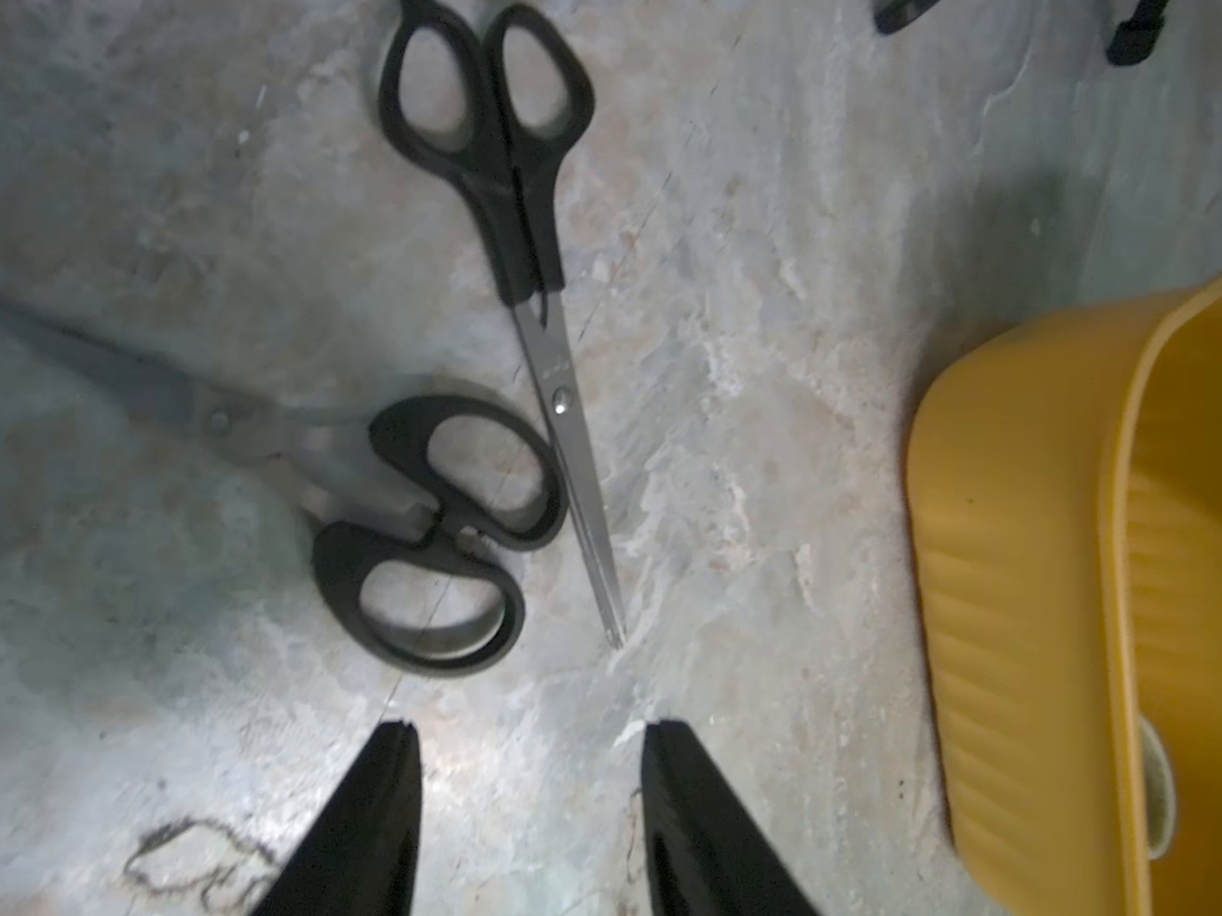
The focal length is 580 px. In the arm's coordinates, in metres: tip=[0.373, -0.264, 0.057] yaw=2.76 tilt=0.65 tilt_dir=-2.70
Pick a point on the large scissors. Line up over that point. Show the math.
Large scissors: at (499, 164)
Spot straight below the gripper: (446, 655)
Error right in the image ≈ 0.011 m
Error up in the image ≈ 0.106 m
Image right, in the arm's axes = (cos(yaw), sin(yaw)) = (cos(2.76), sin(2.76)) = (-0.928, 0.372)
Image up, in the arm's axes = (-sin(yaw), cos(yaw)) = (-0.372, -0.928)
Move = error right × image right + error up × image up = 0.011 × (-0.928, 0.372) + 0.106 × (-0.372, -0.928) = (-0.050, -0.094) m
Goal = tip + move = (0.373, -0.264) + (-0.050, -0.094) = (0.323, -0.358) m
Distance to move = √((-0.050)² + (-0.094)²) = 0.106 m
Already lined up (within 0.02 m)? 0.106 ≥ 0.02, so no
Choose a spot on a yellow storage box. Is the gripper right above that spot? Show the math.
Yellow storage box: at (1102, 468)
Spot straight below the gripper: (446, 655)
Error right in the image ≈ 0.177 m
Error up in the image ≈ 0.038 m
Image right, in the arm's axes = (cos(yaw), sin(yaw)) = (cos(2.76), sin(2.76)) = (-0.928, 0.372)
Image up, in the arm's axes = (-sin(yaw), cos(yaw)) = (-0.372, -0.928)
Move = error right × image right + error up × image up = 0.177 × (-0.928, 0.372) + 0.038 × (-0.372, -0.928) = (-0.178, 0.031) m
Goal = tip + move = (0.373, -0.264) + (-0.178, 0.031) = (0.195, -0.233) m
Distance to move = √((-0.178)² + 0.031²) = 0.181 m
Lined up (within 0.02 m)? 0.181 ≥ 0.02, so no
